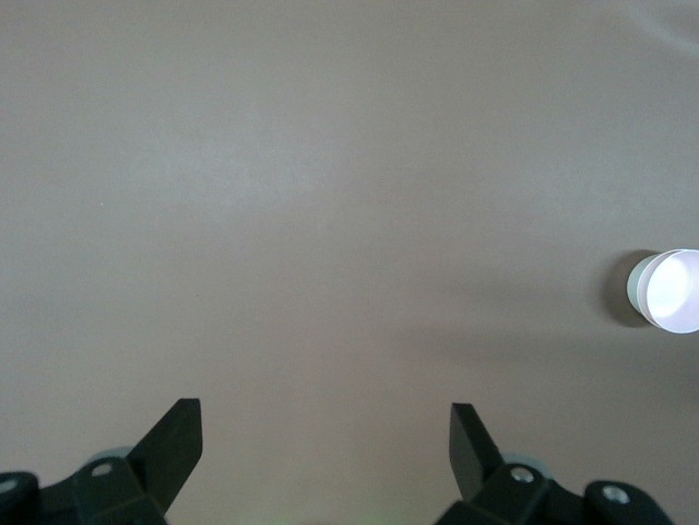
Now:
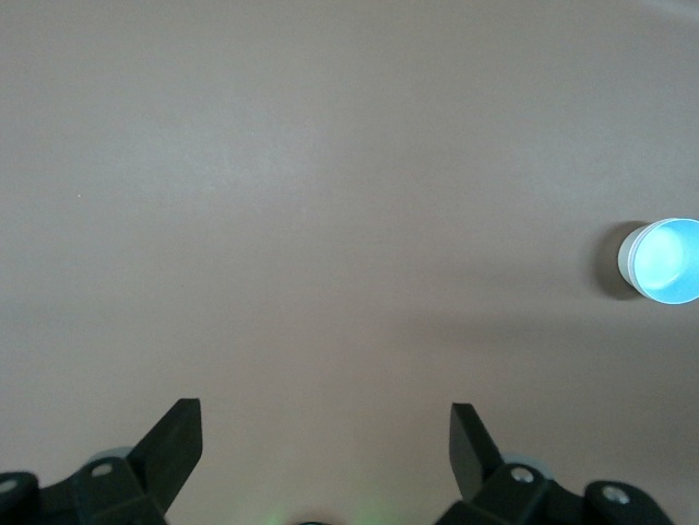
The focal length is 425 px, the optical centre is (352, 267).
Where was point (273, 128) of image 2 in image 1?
[294, 146]
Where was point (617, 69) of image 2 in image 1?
[631, 101]
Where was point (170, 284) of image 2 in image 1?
[186, 294]
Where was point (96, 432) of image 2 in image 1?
[106, 436]
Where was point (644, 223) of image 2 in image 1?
[655, 252]
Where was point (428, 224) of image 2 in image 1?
[441, 245]
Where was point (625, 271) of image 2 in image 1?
[634, 299]
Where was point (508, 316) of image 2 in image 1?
[517, 338]
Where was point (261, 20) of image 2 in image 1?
[287, 42]
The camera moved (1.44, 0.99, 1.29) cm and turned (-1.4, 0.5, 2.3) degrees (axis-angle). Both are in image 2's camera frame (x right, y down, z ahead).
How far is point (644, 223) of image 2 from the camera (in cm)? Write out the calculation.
In image 1: (655, 252)
Lens distortion: small
Without the rotation = (655, 252) rotated by (1.4, -0.5, -2.3) degrees = (649, 230)
Shift in y = 230 − 223 = 7 px, too small to triangulate
Depth ≈ 63.1 cm
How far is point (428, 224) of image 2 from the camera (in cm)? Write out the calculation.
In image 1: (441, 245)
Lens distortion: small
Without the rotation = (441, 245) rotated by (1.4, -0.5, -2.3) degrees = (436, 231)
Shift in x = 436 − 428 = 8 px, too small to triangulate
Depth ≈ 64.0 cm
